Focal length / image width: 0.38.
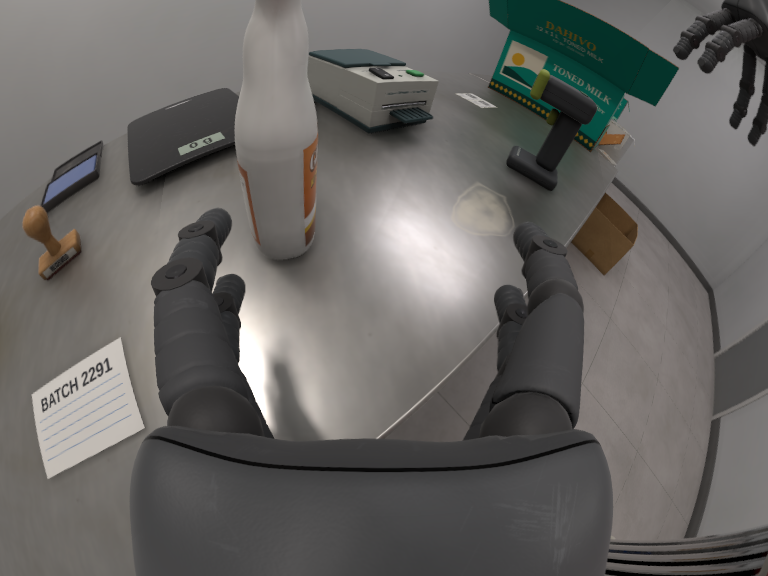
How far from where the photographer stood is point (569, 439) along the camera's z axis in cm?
3.4

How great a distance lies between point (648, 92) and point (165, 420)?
1.008 meters

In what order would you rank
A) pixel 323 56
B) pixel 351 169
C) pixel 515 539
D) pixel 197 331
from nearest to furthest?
pixel 515 539 < pixel 197 331 < pixel 351 169 < pixel 323 56

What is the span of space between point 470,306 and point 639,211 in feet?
13.462

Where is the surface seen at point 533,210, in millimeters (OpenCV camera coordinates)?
(199, -103, 342)

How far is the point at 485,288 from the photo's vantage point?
25.0 centimetres

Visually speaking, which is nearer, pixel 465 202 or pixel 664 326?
pixel 465 202

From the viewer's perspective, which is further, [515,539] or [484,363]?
[484,363]

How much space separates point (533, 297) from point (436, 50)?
2966mm

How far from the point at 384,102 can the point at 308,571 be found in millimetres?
419

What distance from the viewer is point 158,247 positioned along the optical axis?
21.0cm

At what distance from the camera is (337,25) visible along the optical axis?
4.485 ft

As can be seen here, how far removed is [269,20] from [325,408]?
0.767ft

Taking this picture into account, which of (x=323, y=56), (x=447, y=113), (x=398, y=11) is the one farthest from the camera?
(x=398, y=11)

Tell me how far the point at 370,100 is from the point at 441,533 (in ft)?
1.336

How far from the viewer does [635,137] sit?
226.4 cm

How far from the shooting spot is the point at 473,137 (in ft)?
1.431

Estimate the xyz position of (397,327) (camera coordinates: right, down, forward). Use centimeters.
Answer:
(1.0, 2.9, 21.3)

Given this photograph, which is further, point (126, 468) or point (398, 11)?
point (398, 11)

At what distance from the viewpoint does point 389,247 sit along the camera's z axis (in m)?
0.255

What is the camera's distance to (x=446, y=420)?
0.975m

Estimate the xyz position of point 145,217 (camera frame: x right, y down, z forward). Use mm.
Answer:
(-249, -74, 226)

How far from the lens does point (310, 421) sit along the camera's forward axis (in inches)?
6.48
